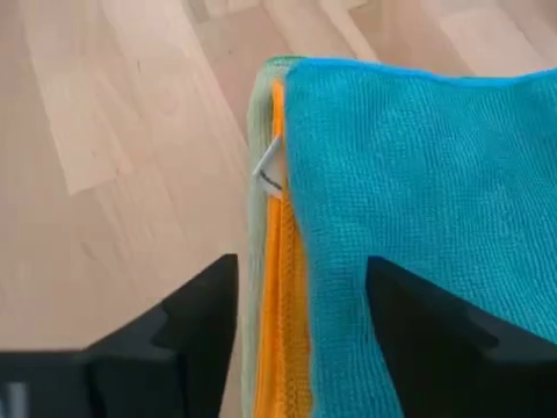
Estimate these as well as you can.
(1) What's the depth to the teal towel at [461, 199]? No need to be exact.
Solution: around 13 cm
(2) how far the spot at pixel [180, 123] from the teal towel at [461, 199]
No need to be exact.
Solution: around 15 cm
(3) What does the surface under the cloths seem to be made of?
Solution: It looks like it's made of light-coloured wood.
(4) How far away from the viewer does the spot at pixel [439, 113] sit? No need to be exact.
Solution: around 14 cm
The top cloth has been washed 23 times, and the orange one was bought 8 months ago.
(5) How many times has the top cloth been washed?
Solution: 23 times
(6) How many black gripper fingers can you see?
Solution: Two gripper fingers.
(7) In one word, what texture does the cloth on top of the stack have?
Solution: Ribbed
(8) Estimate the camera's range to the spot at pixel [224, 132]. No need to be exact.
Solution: around 21 cm
